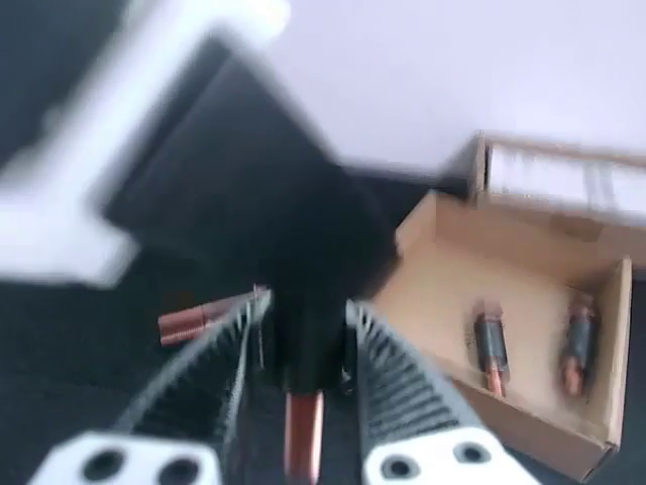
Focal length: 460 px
(1) Find the distance between the dark sleeve at column 303, row 354 and the camera.
Solution: Estimated at 0.120 m.
(2) In this picture, how far from the camera is the spot at pixel column 191, row 375?
Solution: 0.097 m.
(3) distance from camera to the spot at pixel column 70, row 454?
Solution: Maybe 0.074 m.
(4) Quick one: depth of the spot at pixel column 391, row 155?
Solution: That's 0.485 m.
(5) What's the distance to the spot at pixel column 394, row 166 from the camera position?
Solution: 0.493 m.
(6) Say the depth of the spot at pixel column 375, row 115.
Solution: About 0.464 m from the camera.
